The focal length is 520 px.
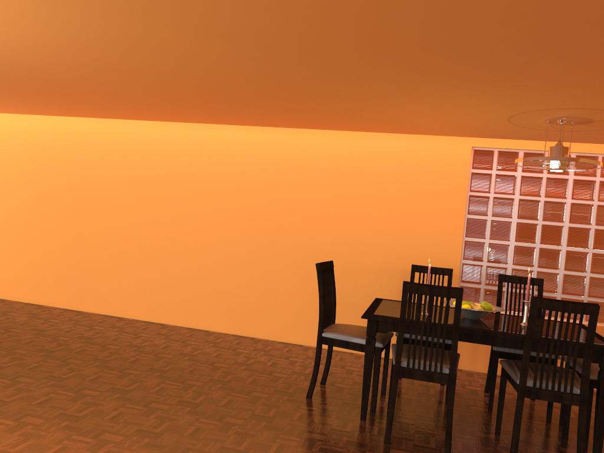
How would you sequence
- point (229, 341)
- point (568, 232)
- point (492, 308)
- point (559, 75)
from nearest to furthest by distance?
1. point (559, 75)
2. point (492, 308)
3. point (568, 232)
4. point (229, 341)

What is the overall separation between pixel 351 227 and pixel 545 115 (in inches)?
71.7

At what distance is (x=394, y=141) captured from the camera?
416 cm

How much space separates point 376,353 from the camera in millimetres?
2937

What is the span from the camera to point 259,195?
4.43 meters

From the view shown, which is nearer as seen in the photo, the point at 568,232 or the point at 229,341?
the point at 568,232

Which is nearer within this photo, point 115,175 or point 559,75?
point 559,75

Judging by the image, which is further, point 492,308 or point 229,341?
point 229,341

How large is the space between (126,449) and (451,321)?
5.65 ft

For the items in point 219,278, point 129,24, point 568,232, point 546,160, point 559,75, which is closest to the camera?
point 129,24

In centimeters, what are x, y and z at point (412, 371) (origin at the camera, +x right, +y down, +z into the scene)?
(53, 70, 254)

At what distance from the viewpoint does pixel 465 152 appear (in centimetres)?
403

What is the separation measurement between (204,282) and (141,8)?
306cm

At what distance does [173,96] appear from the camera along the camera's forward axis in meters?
3.16

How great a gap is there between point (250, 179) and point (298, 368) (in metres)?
1.65

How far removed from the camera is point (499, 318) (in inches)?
120

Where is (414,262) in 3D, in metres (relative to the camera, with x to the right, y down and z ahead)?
(0.89, 0.28, 4.12)

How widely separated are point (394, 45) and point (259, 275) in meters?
2.84

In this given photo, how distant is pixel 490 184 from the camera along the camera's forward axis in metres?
4.00

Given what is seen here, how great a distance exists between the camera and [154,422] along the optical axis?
255 cm

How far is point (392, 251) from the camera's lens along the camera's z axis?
4160mm

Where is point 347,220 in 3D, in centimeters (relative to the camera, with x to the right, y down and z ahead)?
(37, -5, 425)

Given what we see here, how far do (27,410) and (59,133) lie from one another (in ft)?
10.1
